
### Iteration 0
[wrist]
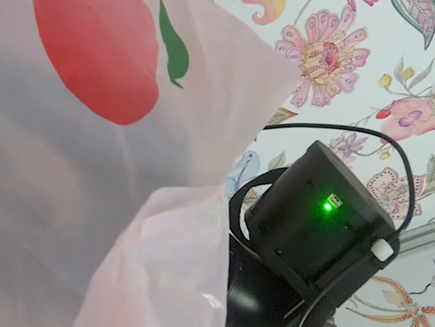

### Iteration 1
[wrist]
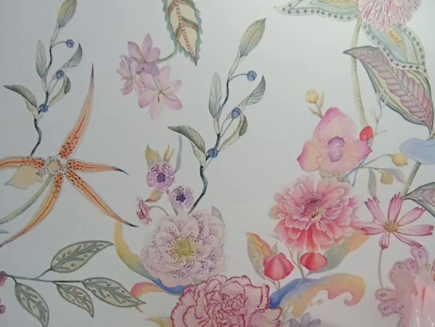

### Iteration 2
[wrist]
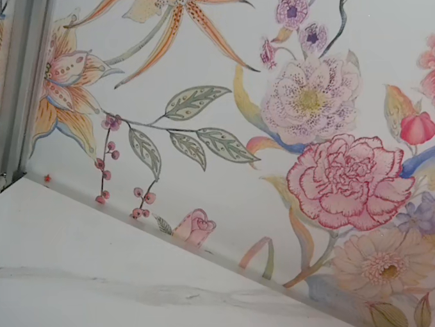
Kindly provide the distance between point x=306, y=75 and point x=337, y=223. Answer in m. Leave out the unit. 0.195
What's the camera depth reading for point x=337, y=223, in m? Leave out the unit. 0.605
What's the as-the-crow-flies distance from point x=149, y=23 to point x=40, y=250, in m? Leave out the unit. 0.287
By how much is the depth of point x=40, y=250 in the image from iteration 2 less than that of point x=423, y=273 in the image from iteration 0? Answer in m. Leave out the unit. 0.432
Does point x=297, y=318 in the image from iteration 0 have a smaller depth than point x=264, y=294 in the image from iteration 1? yes
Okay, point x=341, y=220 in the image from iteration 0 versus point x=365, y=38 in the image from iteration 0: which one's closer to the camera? point x=341, y=220 in the image from iteration 0
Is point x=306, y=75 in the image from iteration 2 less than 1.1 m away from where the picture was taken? yes
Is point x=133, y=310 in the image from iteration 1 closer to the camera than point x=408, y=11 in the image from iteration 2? no
